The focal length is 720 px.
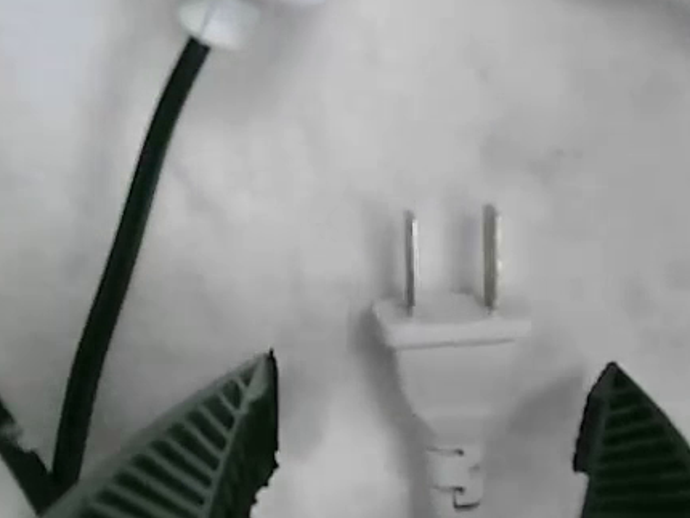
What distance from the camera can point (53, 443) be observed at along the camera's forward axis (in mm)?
130

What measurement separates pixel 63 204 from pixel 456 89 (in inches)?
2.56

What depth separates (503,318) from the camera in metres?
0.119

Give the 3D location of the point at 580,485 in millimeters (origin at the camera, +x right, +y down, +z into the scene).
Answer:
(43, 42, 136)

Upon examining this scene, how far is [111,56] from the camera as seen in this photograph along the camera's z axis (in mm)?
109

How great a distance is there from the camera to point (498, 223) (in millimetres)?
117

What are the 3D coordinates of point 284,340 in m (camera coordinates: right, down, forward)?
(-0.010, 0.014, 0.124)

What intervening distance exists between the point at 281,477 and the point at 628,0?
9.8 cm

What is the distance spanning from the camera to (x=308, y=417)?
0.130m

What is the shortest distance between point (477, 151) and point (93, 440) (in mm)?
84

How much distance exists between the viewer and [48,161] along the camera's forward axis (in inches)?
4.47

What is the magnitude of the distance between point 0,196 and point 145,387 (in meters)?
0.040

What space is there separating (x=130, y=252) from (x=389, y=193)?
0.043 m

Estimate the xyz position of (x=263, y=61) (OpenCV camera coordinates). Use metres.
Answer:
(-0.012, -0.030, 0.109)

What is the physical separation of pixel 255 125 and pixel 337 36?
0.018 meters

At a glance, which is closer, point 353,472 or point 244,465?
point 244,465

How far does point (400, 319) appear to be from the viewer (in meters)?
0.118

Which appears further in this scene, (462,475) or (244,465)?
(462,475)

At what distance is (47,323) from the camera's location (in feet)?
0.401

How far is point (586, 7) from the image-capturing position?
0.108m
